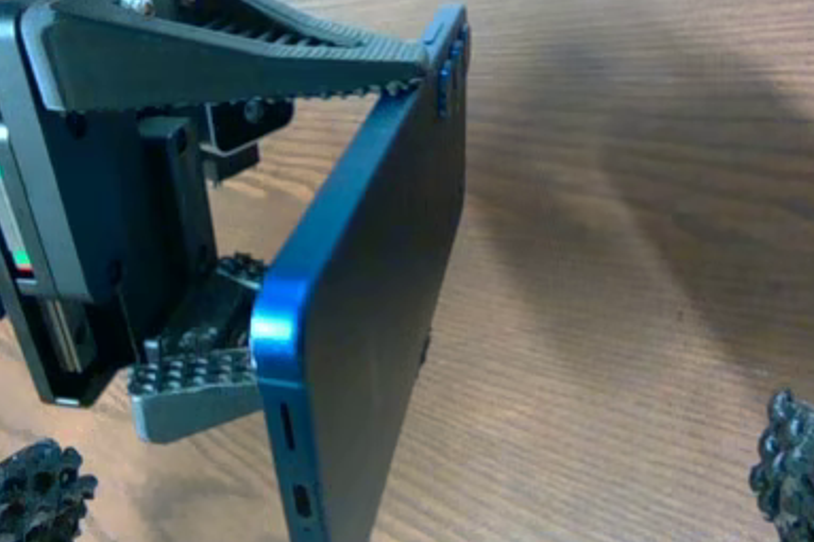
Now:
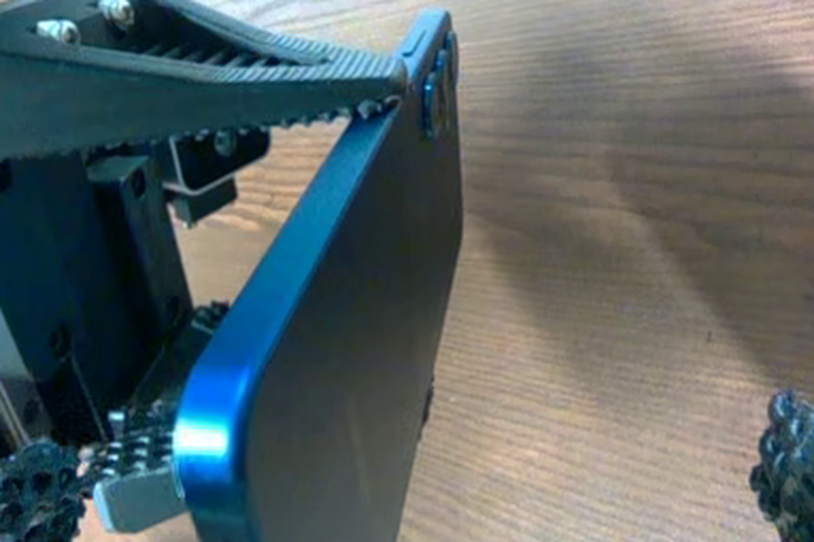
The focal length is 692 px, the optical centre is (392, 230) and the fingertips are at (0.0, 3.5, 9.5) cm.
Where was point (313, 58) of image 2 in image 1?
[350, 41]
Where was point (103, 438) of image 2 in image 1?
[139, 362]
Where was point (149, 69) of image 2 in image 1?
[215, 42]
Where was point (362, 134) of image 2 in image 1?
[389, 110]
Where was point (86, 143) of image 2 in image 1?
[158, 102]
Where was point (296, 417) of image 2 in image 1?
[337, 325]
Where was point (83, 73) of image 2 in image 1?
[160, 42]
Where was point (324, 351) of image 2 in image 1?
[356, 281]
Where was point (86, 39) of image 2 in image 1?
[159, 12]
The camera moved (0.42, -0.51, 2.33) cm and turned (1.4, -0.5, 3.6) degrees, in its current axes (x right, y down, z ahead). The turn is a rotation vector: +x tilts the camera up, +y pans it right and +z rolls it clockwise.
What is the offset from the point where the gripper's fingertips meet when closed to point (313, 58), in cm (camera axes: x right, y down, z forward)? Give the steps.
Same point in image 1: (350, 41)
Lens distortion: small
Corrected for the turn = (350, 41) rotated by (-1.4, 0.5, -3.6) degrees = (345, 62)
Shift in x = 345 - 313 = 32 px
Pixels from centre = 345 - 392 = -47 px
Depth = (focal length * move right - pixels from centre * move ahead) / shift = (692 * 0.42 - (-47) * 2.33) / 32 = (290.64 - (-109.51)) / 32 = 400.15 / 32 = 12.5 cm
Right of the camera = (x - centre x) * depth / focal length = (313 - 392) * 12.5 / 692 = -1.4 cm
Down from the camera = (y - centre y) * depth / focal length = (58 - 230) * 12.5 / 692 = -3.1 cm
Offset = (right, down, depth) - fingertips = (-1.4, -3.1, 12.5) - (0.0, 3.5, 9.5) = (-1.4, -6.6, 3.0) cm
If I closed now, would that point be between the fingertips? no
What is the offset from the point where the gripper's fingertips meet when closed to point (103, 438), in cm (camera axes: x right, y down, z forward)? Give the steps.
Same point in image 1: (139, 362)
Lens distortion: small
Corrected for the turn = (139, 362) rotated by (-1.4, 0.5, -3.6) degrees = (154, 395)
Shift in x = 154 - 103 = 51 px
Pixels from centre = 154 - 392 = -238 px
Depth = (focal length * move right - pixels from centre * move ahead) / shift = (692 * 0.42 - (-238) * 2.33) / 51 = (290.64 - (-554.54)) / 51 = 845.18 / 51 = 16.6 cm
Right of the camera = (x - centre x) * depth / focal length = (103 - 392) * 16.6 / 692 = -6.9 cm
Down from the camera = (y - centre y) * depth / focal length = (438 - 230) * 16.6 / 692 = 5.0 cm
Offset = (right, down, depth) - fingertips = (-6.9, 5.0, 16.6) - (0.0, 3.5, 9.5) = (-6.9, 1.5, 7.1) cm
If I closed now, would that point be between the fingertips? no
